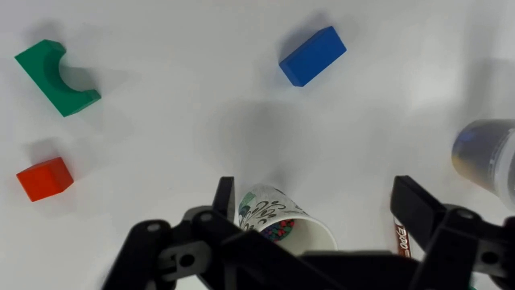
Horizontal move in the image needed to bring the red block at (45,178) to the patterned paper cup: right.
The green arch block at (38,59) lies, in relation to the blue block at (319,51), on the left side of it in the image.
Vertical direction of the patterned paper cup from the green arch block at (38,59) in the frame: down
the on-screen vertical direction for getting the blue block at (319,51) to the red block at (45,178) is down
